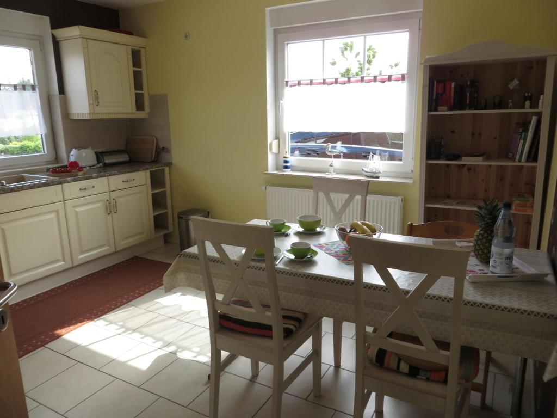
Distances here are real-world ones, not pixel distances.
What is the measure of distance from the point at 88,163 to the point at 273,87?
1.85m

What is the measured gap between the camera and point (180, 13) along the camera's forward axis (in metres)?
4.00

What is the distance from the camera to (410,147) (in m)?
3.37

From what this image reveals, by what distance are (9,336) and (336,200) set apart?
2.65 metres

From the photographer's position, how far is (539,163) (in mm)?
2523

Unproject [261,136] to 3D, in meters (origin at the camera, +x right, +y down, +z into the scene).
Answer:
(-0.16, -0.66, 3.85)

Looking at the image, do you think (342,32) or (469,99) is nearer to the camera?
(469,99)

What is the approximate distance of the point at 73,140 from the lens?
404cm

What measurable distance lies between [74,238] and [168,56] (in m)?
1.96

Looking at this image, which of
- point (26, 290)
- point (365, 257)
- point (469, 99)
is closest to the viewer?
point (365, 257)

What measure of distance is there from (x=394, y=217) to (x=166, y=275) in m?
1.96

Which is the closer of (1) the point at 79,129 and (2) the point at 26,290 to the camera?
(2) the point at 26,290

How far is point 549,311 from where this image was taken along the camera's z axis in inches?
53.7

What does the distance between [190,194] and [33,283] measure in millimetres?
1655

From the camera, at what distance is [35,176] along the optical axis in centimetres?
351

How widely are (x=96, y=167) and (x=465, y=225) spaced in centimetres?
329

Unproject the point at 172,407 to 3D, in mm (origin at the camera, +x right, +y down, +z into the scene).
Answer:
(-512, 960, 2053)

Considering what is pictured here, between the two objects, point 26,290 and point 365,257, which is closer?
point 365,257

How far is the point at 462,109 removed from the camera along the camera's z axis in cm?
282

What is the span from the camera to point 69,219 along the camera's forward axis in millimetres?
3467

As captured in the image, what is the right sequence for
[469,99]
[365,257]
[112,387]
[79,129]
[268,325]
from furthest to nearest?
1. [79,129]
2. [469,99]
3. [112,387]
4. [268,325]
5. [365,257]

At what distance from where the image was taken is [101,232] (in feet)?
12.3

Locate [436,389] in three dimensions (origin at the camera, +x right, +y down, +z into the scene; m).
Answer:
(0.54, 0.62, 1.45)
